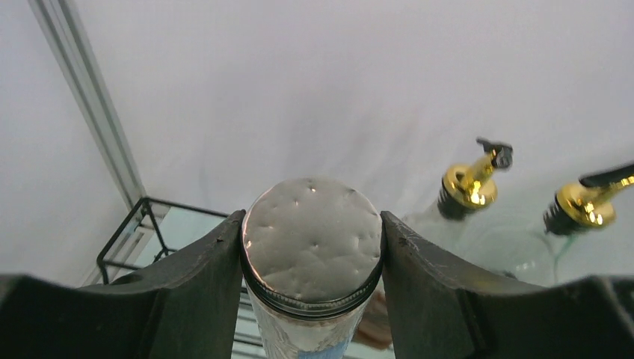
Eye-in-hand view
Less than 50cm from the camera: is that where the point at (567, 187) is? Answer: Yes.
camera to the point at (599, 256) distance pls Answer: Roughly 53.2cm from the viewpoint.
Can you tell how far the point at (378, 321) is from the camera? Answer: Around 35.8cm.
Measure the straight-line distance from the point at (378, 321) to the point at (32, 123). Answer: They're about 47.8cm apart.
Where along the depth axis is the point at (82, 40), counting from the camera? Answer: Estimated at 40.9cm.
So how far is the point at (327, 286) from the point at (146, 37)? Answer: Somewhere around 42.0cm.
the point at (327, 286) vs the point at (32, 123), which is further away Answer: The more distant is the point at (32, 123).
